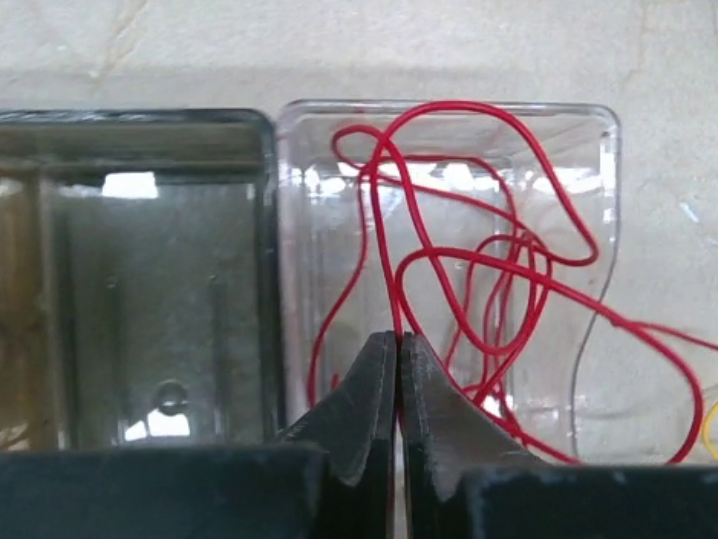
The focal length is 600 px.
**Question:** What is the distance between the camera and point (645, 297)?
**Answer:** 20.9 centimeters

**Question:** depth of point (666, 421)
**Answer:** 21.2 centimeters

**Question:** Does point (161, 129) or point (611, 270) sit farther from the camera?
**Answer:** point (611, 270)

